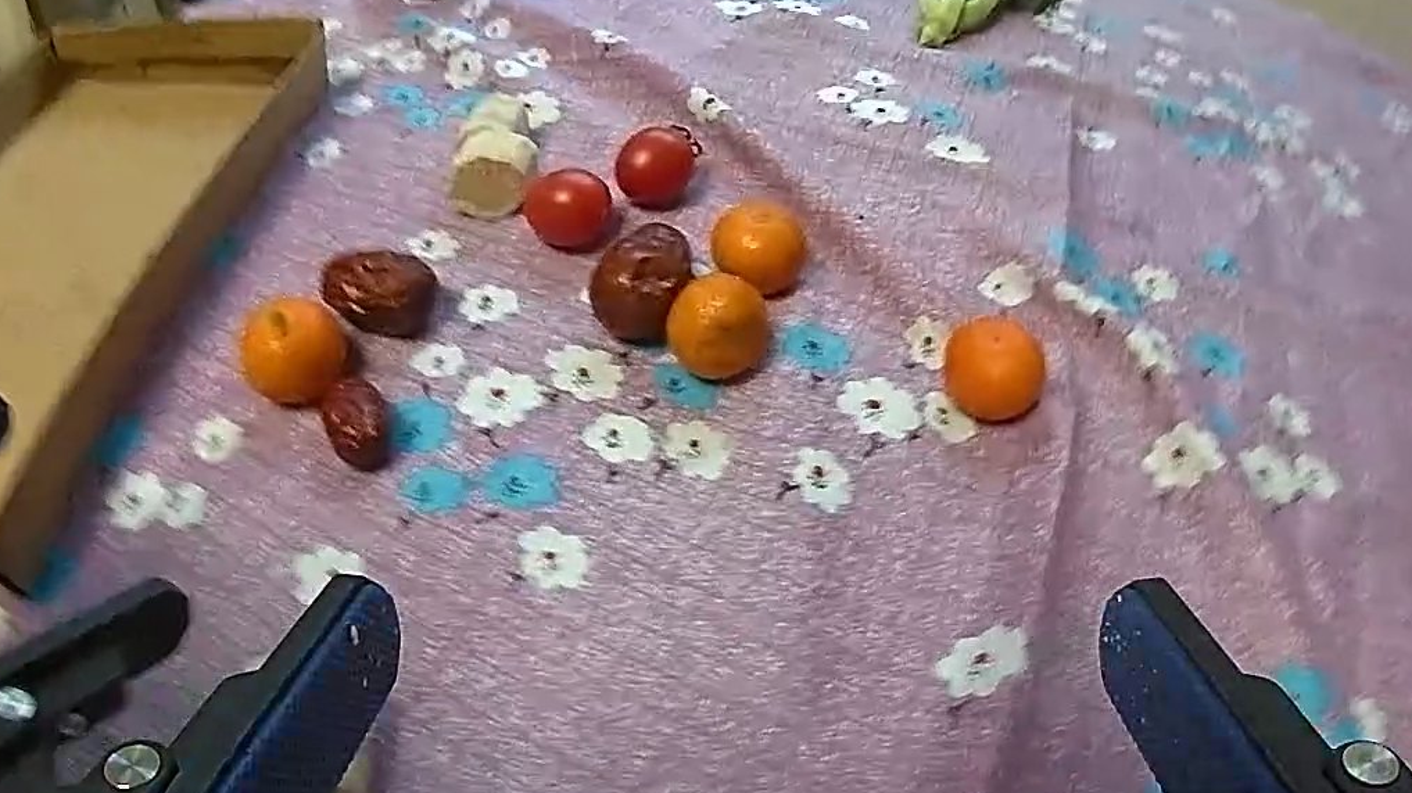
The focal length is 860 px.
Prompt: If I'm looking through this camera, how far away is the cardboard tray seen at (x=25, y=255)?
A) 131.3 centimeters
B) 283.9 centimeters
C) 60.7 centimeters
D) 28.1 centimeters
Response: D)

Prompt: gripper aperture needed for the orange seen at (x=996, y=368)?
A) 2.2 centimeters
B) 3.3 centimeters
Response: B)

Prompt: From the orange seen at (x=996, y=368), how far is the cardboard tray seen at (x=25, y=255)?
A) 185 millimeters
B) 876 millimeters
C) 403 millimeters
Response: C)

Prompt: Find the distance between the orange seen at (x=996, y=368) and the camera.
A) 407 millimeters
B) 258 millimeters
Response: B)

